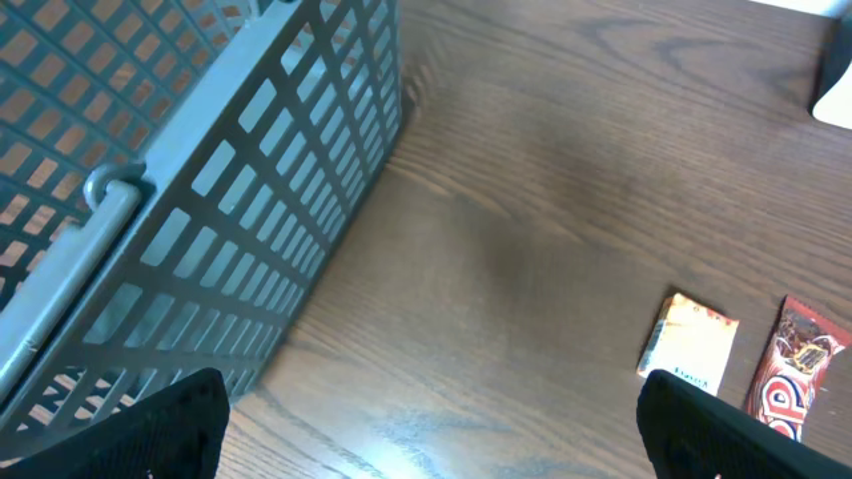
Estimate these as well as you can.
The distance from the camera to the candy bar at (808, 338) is 35cm.
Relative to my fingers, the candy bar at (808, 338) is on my right.
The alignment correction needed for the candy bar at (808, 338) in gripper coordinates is 31cm right and 15cm down.
